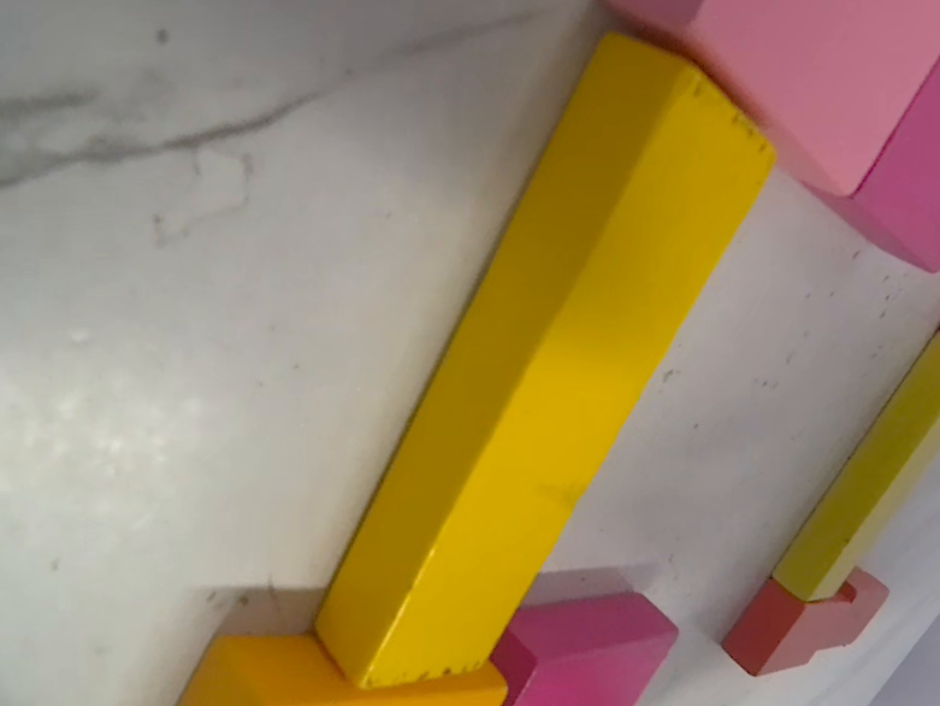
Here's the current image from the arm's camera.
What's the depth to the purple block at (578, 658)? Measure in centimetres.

16.7 centimetres from the camera.

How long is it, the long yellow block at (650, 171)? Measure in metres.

Best guess, 0.090 metres.

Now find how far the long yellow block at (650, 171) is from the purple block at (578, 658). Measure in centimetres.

Just about 9.9 centimetres.

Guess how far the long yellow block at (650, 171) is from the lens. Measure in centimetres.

Maybe 9.8 centimetres.

